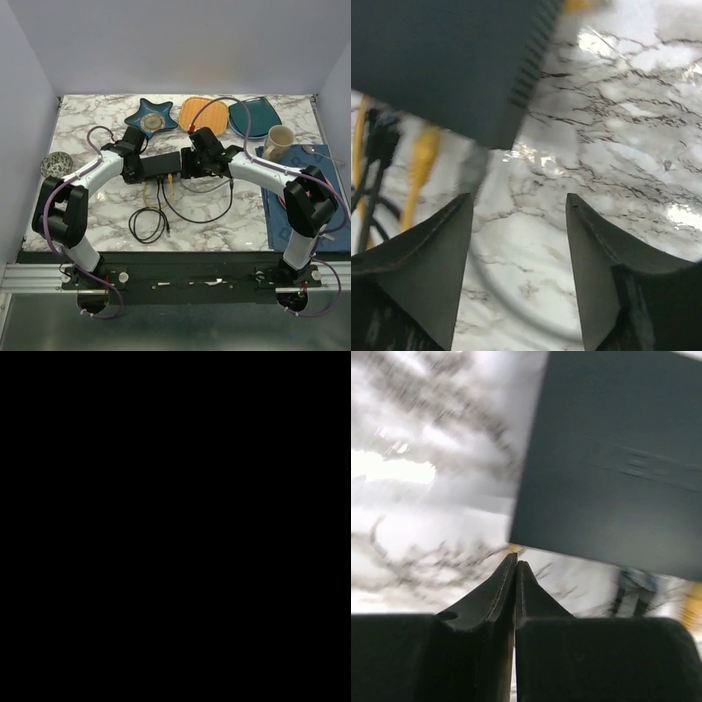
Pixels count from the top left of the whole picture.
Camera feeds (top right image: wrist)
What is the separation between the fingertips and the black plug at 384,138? roughly 142 mm
